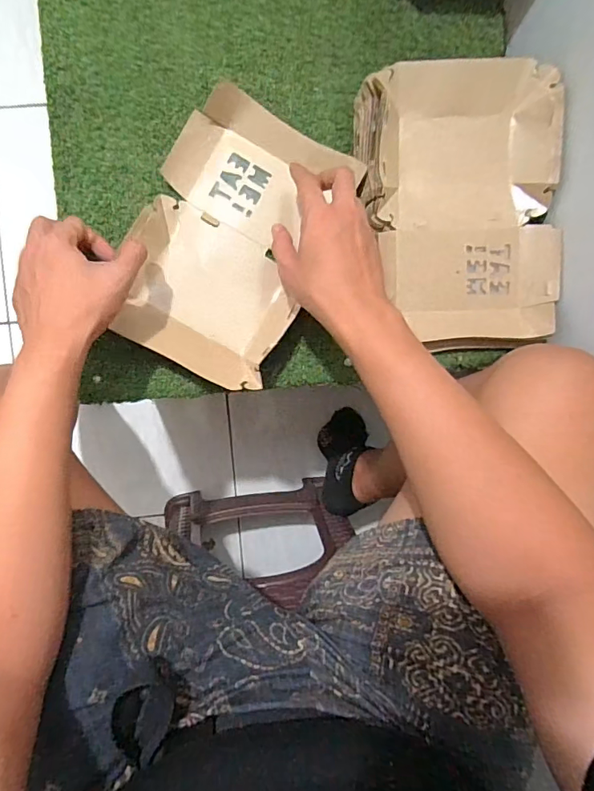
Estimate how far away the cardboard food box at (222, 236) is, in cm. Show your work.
Endpoints: (284, 121), (165, 358)
Actual size ≈ 28.5 cm
Size in pixels = √((284 − 165)² + (358 − 121)²) = 265 px
Focal length ≈ 480 px
Distance = focal length × actual size ÷ size in pixels = 480 × 28.5 ÷ 265 = 51.6 cm
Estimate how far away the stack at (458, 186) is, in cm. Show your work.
Endpoints: (458, 59), (458, 349)
Actual size ≈ 31.9 cm
Size in pixels = 349 − 59 = 290 px
Distance = focal length × actual size ÷ size in pixels = 480 × 31.9 ÷ 290 = 52.8 cm
